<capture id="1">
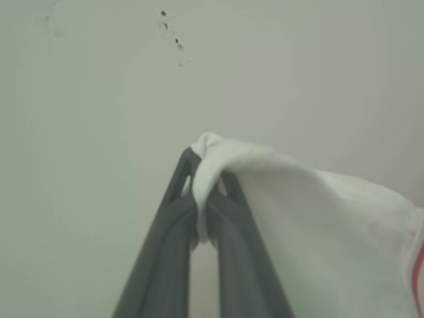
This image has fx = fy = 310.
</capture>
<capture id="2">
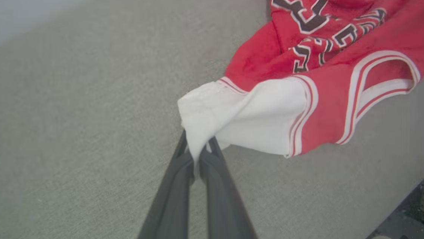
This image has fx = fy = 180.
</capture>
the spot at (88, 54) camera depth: 9.8 inches.
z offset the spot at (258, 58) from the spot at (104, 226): 2.2 inches.
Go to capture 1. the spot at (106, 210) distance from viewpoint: 10.2 inches.
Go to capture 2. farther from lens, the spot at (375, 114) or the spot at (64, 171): The spot at (375, 114).
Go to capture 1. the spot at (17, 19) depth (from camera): 9.5 inches.
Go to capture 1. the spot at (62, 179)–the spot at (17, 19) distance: 5.4 inches.
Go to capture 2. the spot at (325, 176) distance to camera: 8.6 inches.
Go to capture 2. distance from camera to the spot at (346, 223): 8.4 inches.
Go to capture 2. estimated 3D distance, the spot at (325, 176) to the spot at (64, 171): 11.9 inches.
